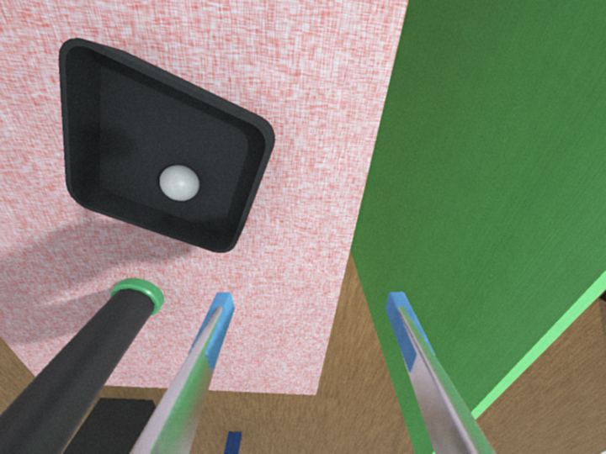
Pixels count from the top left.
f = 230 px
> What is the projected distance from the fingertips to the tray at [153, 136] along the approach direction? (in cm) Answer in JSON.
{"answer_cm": 21.9}
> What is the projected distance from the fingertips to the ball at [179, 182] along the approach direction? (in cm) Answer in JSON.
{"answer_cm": 17.6}
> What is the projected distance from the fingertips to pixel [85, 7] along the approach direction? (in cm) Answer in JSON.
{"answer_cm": 22.2}
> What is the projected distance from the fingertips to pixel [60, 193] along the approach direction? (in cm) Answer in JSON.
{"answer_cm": 21.9}
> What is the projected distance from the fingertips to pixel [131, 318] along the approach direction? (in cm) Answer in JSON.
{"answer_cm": 15.0}
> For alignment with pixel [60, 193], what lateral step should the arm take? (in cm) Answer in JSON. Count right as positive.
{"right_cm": -38.1}
